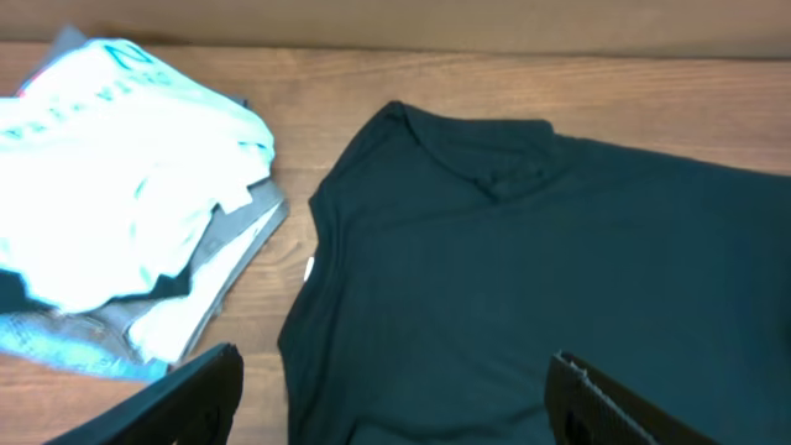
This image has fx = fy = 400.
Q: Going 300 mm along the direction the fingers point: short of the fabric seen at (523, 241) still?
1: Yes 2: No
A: 1: Yes
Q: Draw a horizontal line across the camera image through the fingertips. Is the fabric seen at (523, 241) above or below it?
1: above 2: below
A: 1: above
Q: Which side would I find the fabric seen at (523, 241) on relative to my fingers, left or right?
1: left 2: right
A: 2: right
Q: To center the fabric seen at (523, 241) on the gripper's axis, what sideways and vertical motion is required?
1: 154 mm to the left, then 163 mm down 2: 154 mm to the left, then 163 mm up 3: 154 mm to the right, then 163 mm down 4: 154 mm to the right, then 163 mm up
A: 3: 154 mm to the right, then 163 mm down
